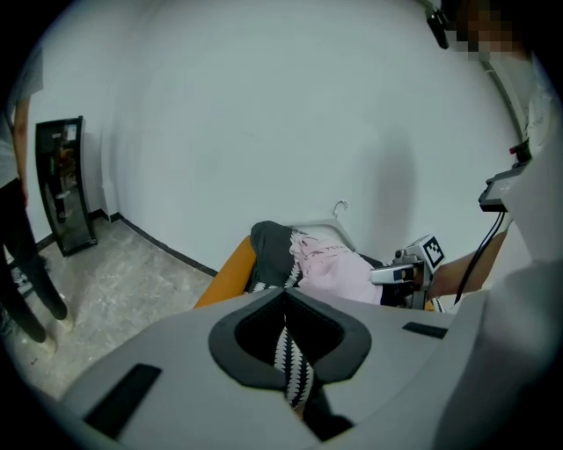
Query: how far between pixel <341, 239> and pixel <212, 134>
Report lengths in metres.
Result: Looks like 0.82 metres.
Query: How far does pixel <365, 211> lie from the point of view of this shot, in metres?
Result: It's about 0.58 metres away.
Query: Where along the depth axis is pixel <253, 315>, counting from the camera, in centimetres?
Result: Roughly 7 centimetres.
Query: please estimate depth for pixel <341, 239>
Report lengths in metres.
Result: It's about 0.64 metres away.
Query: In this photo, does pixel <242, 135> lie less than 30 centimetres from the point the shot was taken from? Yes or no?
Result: No.
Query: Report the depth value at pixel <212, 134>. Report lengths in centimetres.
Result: 52 centimetres from the camera.
